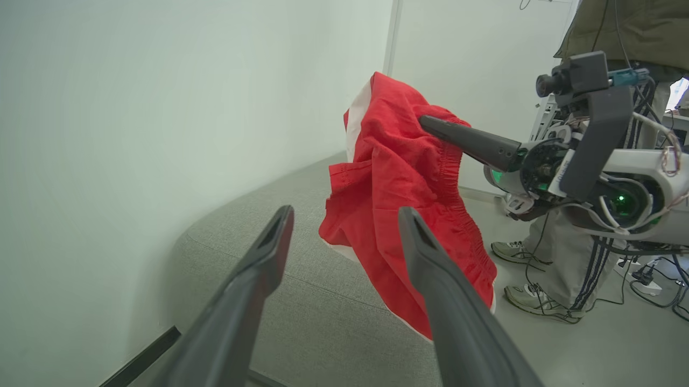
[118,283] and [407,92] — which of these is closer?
[407,92]

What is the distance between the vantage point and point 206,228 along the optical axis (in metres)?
0.51

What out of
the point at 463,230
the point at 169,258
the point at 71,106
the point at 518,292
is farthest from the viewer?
the point at 518,292

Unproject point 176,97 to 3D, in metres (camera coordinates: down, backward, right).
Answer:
(-0.205, -0.478, -0.324)

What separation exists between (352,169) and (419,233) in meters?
0.14

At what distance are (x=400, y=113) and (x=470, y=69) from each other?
1569 mm

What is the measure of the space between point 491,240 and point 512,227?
286 mm

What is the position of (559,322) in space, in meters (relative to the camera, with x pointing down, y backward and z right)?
(0.401, -0.851, 0.721)

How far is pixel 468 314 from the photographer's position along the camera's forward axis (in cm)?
7.1

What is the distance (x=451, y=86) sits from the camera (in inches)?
60.43

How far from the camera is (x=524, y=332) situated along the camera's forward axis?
0.80 meters

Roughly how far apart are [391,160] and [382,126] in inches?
1.21

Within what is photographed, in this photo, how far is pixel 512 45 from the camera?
1374mm

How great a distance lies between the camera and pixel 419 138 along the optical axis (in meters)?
0.23

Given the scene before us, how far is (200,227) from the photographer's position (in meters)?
0.51

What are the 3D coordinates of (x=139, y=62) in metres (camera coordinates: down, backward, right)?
(-0.233, -0.404, -0.339)

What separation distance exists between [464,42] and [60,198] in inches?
69.58

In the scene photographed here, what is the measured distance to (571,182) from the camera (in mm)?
184

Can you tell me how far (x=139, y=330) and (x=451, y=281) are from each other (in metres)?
0.69

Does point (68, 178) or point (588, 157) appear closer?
point (588, 157)

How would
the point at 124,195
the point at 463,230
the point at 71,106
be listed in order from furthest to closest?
the point at 124,195 > the point at 71,106 > the point at 463,230

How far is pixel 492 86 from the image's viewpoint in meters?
1.48
